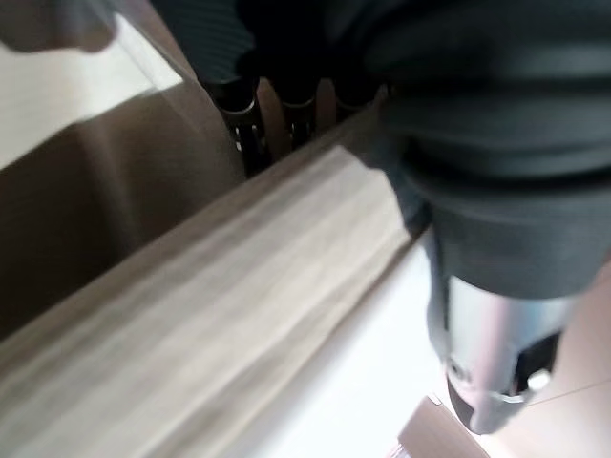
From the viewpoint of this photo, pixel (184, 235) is 6.6 cm away.
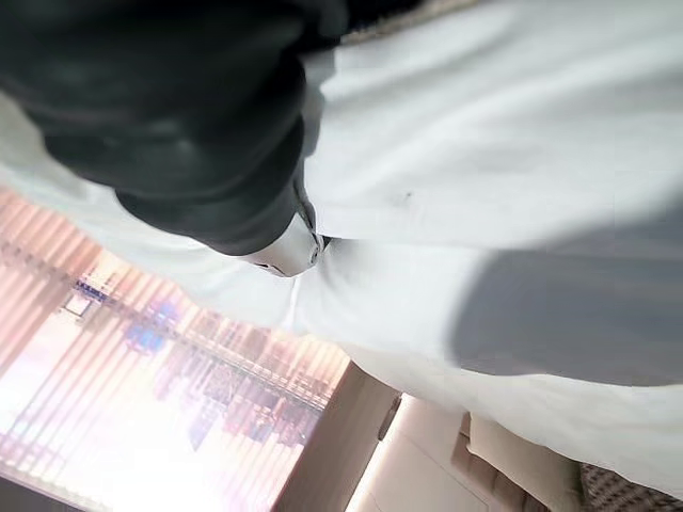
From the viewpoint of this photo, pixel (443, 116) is 6.6 cm away.
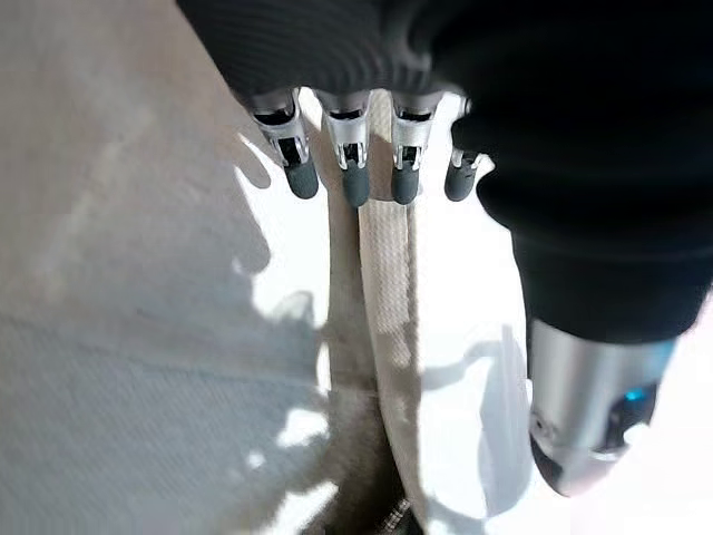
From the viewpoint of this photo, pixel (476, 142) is 6.5 cm away.
